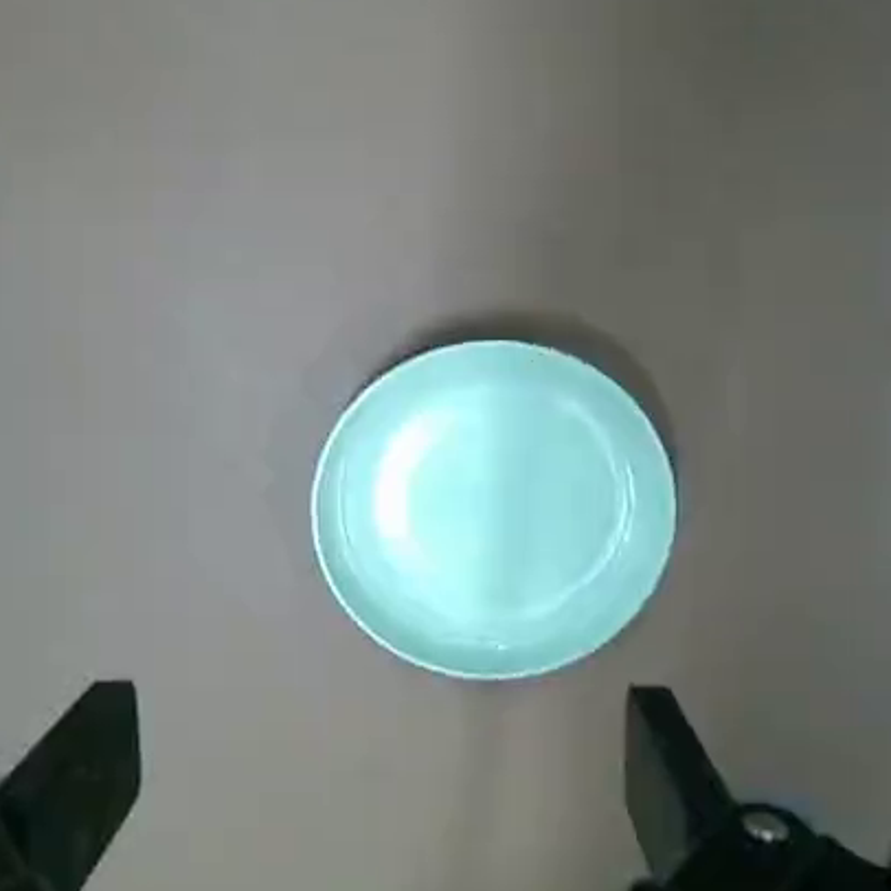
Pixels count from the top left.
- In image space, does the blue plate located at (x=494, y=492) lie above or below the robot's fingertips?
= above
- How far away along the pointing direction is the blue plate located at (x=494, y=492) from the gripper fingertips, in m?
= 0.332
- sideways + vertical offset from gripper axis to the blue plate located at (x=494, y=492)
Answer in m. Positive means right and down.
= [0.039, 0.032]
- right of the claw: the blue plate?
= yep
